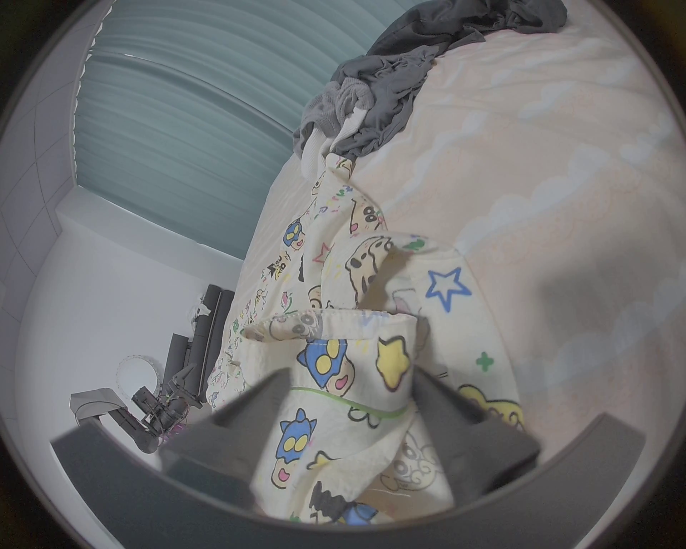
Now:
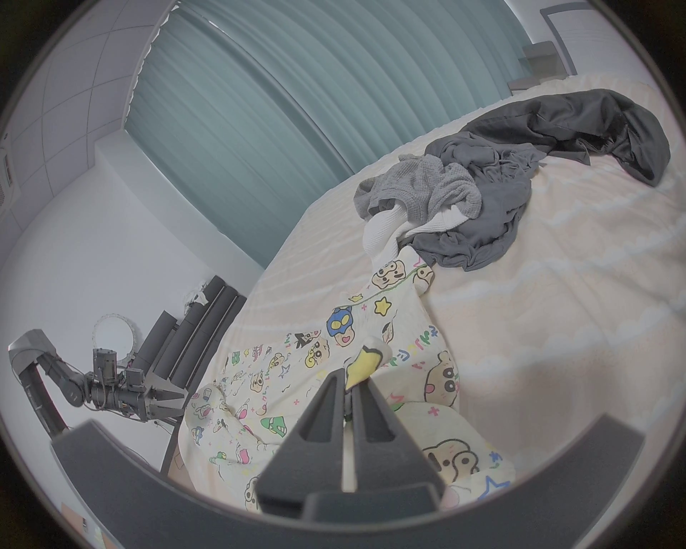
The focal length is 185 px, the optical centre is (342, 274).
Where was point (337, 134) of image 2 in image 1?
[276, 110]
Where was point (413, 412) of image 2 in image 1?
[340, 247]
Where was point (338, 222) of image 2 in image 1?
[293, 180]
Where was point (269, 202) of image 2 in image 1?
[235, 197]
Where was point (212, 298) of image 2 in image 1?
[214, 307]
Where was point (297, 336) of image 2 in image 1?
[269, 267]
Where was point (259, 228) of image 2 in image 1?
[234, 225]
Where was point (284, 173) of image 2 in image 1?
[239, 164]
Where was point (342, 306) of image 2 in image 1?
[293, 221]
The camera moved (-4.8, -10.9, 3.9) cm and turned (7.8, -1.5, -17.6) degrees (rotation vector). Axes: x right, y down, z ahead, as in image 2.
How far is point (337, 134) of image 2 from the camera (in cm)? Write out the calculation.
In image 1: (276, 110)
Lens distortion: too large to triangulate
Depth by eye ~ 109.0 cm
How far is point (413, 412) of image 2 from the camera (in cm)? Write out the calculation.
In image 1: (340, 247)
Lens distortion: too large to triangulate
Depth by eye ~ 11.7 cm
